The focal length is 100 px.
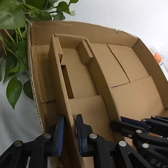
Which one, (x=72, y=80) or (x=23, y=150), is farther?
(x=72, y=80)

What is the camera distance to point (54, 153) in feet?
0.18

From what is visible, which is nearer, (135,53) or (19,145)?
(19,145)

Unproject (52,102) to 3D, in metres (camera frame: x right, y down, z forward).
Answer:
(-0.051, 0.030, 0.148)

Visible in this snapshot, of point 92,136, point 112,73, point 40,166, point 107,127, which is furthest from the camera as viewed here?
point 112,73

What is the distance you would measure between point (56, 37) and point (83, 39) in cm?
6.2

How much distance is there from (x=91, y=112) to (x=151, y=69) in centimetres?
33.2

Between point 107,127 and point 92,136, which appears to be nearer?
point 92,136

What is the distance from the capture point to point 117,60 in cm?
27.0

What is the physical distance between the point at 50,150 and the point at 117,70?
0.24m

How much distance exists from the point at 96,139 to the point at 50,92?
0.11 metres

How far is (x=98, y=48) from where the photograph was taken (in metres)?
0.26

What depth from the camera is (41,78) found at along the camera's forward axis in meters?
0.16

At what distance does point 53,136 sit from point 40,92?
0.10 metres

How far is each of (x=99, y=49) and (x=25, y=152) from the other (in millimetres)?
276

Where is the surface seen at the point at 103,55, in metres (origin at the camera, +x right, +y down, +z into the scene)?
(0.055, -0.080, 0.257)

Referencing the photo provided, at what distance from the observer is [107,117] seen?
0.482ft

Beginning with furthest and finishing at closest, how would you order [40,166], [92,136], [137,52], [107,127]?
[137,52] → [107,127] → [92,136] → [40,166]

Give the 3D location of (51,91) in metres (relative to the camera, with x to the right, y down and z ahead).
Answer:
(-0.054, 0.012, 0.156)

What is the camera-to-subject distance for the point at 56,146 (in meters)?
0.06

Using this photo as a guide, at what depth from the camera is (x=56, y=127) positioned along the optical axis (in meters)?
0.08

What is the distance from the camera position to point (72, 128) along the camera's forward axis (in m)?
0.09

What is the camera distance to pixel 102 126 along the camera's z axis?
0.14m
